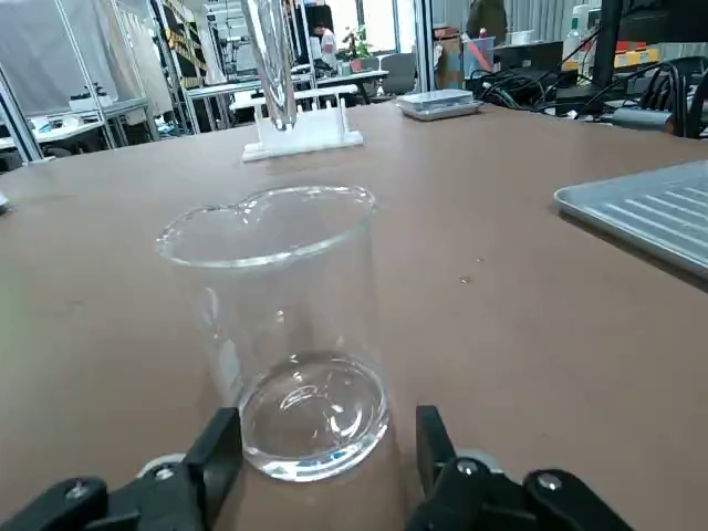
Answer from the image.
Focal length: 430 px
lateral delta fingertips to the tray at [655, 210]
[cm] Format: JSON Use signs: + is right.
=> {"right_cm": 24.9}
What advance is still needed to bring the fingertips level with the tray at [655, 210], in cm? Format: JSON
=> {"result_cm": 19.7}
